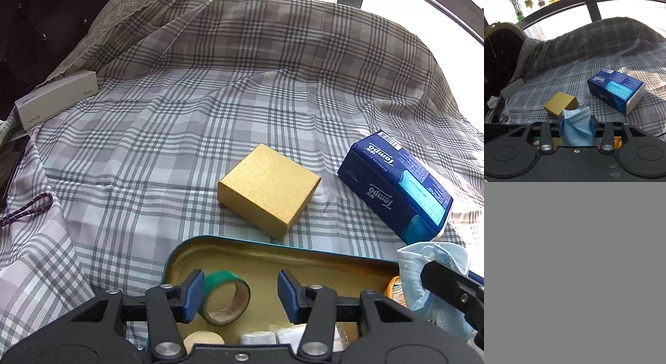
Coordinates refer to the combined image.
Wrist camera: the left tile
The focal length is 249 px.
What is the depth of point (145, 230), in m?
0.256
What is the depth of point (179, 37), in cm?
43.8
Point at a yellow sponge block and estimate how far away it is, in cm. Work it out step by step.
Position in the image: (269, 189)
Edges: (235, 166), (301, 211)
Apparent size = sqrt((301 - 235)^2 + (211 - 166)^2) = 80 px
Real size: about 8.7 cm
Depth = focal length * real size / apparent size = 249 * 8.7 / 80 = 27.1 cm
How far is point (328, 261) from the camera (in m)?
0.253
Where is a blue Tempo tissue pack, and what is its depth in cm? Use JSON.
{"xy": [397, 186], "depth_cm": 25.7}
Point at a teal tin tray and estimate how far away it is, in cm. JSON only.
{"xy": [274, 257], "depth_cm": 25.2}
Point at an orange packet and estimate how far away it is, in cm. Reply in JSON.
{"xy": [396, 286], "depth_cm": 21.1}
